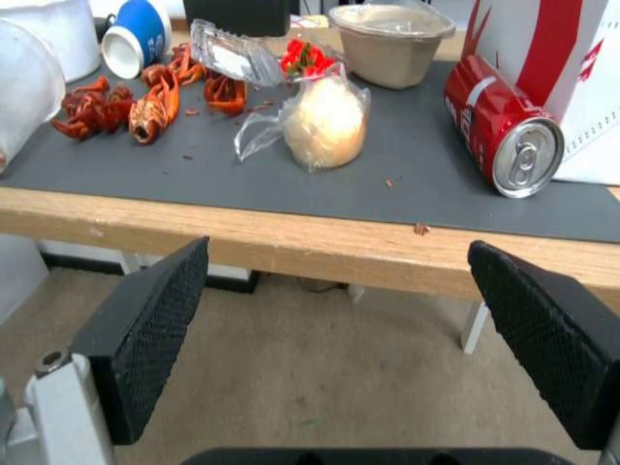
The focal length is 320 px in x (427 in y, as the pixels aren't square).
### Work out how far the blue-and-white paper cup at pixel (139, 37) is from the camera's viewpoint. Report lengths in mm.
About 504 mm

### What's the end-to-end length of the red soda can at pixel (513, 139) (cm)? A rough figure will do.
About 14 cm

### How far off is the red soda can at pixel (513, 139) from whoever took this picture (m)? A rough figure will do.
About 0.25 m

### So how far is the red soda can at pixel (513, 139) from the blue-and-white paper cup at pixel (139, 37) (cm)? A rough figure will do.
About 54 cm

